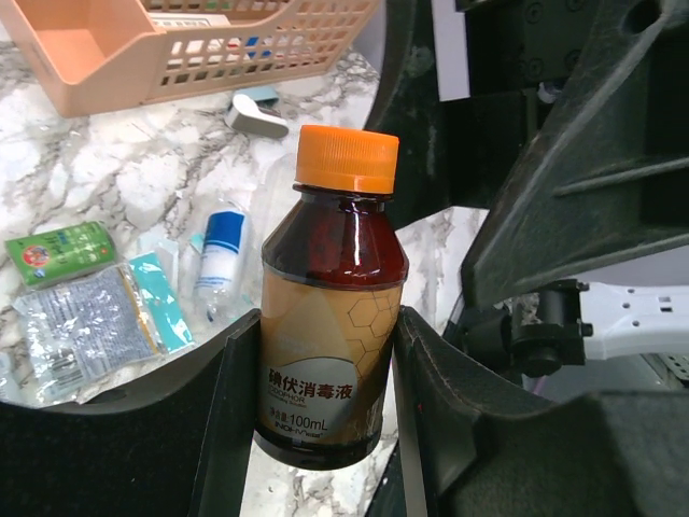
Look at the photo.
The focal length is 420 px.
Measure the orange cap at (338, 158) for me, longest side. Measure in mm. Maybe 26 millimetres.
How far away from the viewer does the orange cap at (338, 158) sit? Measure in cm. Roughly 10.8 centimetres from the viewpoint.
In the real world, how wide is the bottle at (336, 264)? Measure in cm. I'd put it at 3.9 centimetres.
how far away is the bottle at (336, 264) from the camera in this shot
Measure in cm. Around 10.9 centimetres.
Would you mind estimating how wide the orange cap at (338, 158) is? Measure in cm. 1.5 centimetres
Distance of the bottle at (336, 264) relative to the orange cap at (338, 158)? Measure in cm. Approximately 2.7 centimetres.
